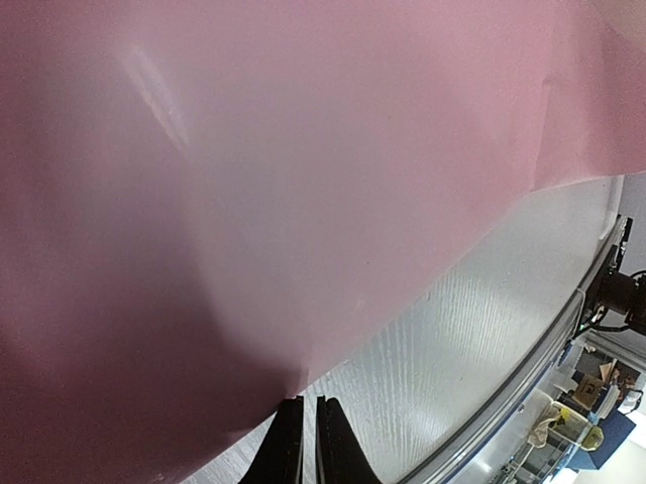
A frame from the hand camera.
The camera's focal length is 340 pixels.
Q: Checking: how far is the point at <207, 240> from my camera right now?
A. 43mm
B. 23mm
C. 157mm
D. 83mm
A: D
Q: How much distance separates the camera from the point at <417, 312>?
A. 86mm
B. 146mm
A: B
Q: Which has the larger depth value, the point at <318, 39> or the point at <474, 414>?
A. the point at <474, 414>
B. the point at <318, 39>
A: A
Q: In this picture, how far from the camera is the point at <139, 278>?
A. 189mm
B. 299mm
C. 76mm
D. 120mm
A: C
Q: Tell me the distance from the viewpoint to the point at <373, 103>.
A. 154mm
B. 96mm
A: B
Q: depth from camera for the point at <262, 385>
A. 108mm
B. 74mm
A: A
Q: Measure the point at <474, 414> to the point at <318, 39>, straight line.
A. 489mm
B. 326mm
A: B
